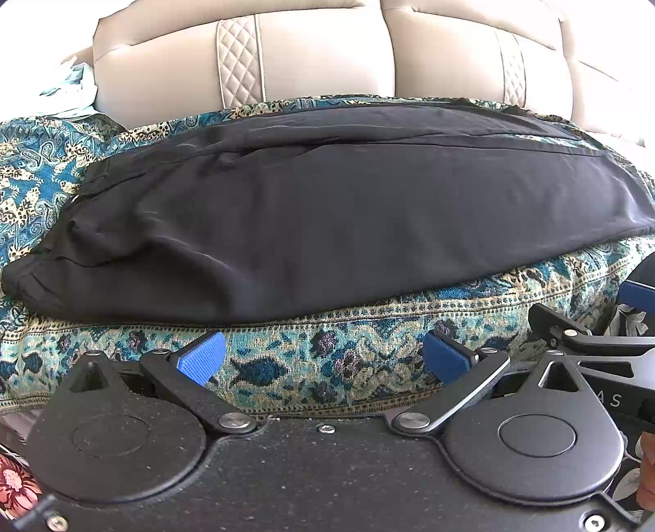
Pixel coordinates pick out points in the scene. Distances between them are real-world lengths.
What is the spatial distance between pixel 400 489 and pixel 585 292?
0.296 metres

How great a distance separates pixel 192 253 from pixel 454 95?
2.220 feet

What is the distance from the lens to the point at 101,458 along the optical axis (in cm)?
3.7

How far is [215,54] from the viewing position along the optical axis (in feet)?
1.582

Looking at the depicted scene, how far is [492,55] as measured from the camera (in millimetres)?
559

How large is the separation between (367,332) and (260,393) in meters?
0.084

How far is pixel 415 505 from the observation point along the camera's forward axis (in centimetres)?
3.6

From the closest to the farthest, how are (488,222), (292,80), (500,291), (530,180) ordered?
(500,291) → (488,222) → (530,180) → (292,80)

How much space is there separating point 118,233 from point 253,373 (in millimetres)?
183

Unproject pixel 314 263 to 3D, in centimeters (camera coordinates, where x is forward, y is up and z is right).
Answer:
(22.8, -0.3, -1.0)

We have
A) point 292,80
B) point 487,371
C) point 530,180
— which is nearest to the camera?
point 487,371

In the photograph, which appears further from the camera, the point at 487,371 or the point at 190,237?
the point at 190,237

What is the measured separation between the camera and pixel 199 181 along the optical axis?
29.1 centimetres

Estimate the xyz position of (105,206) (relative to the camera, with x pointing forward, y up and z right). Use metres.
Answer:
(0.262, 0.057, -0.237)

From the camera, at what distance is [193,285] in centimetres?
21.0

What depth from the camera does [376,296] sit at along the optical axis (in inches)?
8.51

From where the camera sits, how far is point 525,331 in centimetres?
20.8

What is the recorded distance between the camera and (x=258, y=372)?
19.3 centimetres

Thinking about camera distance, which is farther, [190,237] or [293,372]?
[190,237]

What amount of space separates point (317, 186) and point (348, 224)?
0.056m

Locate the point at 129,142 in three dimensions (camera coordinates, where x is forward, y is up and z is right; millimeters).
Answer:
(470, 225, -381)

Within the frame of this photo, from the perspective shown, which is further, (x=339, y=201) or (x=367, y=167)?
(x=367, y=167)

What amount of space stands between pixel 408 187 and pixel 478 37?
0.624m
